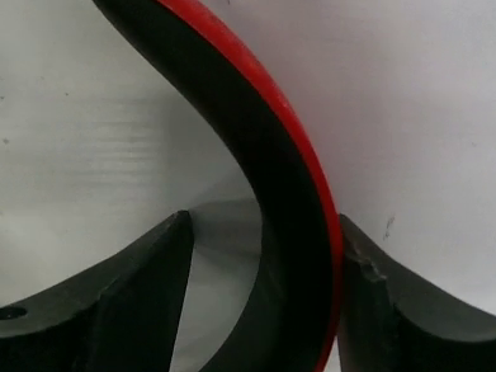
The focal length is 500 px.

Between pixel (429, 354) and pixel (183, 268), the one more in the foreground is pixel (429, 354).
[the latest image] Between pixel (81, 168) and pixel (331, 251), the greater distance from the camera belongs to pixel (81, 168).
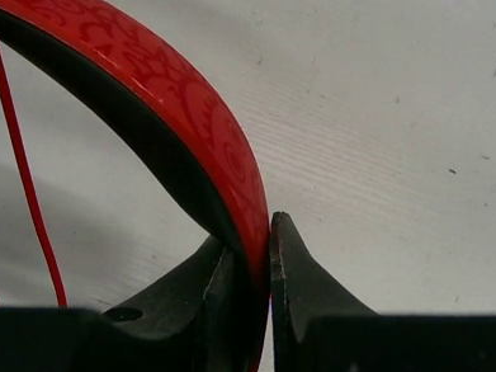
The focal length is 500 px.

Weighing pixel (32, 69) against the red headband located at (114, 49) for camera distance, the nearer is the red headband located at (114, 49).
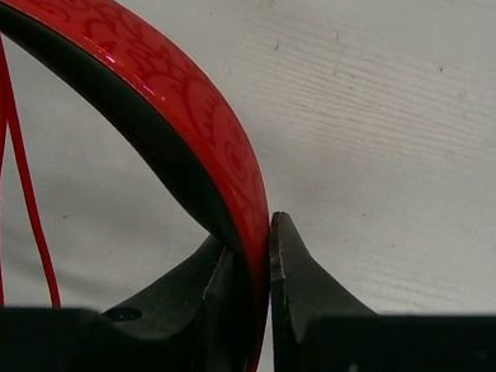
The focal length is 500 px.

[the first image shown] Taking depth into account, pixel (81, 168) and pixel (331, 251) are 8 cm apart.
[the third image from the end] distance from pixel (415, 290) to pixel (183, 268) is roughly 7 cm
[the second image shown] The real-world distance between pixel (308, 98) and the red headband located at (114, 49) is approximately 19 cm.
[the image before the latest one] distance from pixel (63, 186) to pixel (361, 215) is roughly 17 cm
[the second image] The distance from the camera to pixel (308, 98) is 28 cm.
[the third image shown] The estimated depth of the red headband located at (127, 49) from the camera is 10 cm.
